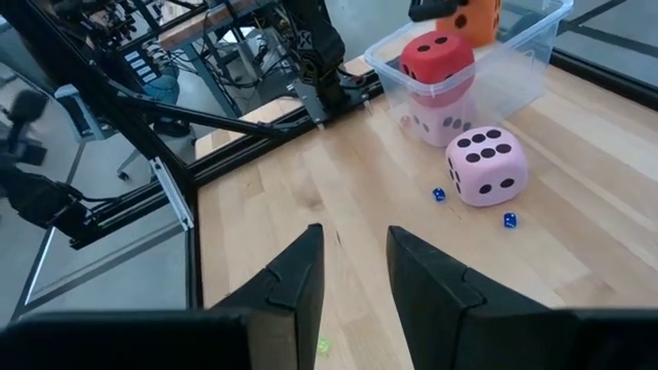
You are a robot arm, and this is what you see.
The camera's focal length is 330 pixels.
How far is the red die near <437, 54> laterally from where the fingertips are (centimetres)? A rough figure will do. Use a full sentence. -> The left/right displacement of the red die near <437, 54> relative to the tool tip is 14 cm right.
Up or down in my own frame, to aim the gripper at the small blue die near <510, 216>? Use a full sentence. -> In the end effector's frame, the vertical direction toward the small blue die near <510, 216> is down.
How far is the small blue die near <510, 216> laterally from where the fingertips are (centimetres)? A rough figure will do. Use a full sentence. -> The left/right displacement of the small blue die near <510, 216> relative to the tool tip is 22 cm right.
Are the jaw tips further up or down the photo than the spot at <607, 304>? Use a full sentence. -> In the photo, the jaw tips appear further up.
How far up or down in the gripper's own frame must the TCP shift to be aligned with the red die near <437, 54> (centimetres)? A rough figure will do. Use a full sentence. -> The TCP, moving up or down in the tool frame to center on the red die near <437, 54>, needs to go 6 cm up.
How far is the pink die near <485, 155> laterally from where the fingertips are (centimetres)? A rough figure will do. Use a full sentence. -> The left/right displacement of the pink die near <485, 155> relative to the tool tip is 19 cm right.
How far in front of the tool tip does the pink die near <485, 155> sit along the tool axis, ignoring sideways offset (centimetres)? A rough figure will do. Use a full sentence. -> Along the gripper's pointing direction, the pink die near <485, 155> lies ahead of the fingertips by 30 cm.
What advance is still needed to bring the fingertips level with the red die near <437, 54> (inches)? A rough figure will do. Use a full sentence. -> Only counting the approach direction, the red die near <437, 54> is forward of the fingertip plane by 15 in.
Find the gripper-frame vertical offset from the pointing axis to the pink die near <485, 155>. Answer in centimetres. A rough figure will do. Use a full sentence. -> For the arm to point straight at the pink die near <485, 155>, its up/down shift in the gripper's frame is 6 cm down.
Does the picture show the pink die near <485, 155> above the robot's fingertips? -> Yes.
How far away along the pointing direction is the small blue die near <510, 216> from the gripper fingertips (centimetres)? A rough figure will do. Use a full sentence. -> Only counting the approach direction, the small blue die near <510, 216> is forward of the fingertip plane by 29 cm.
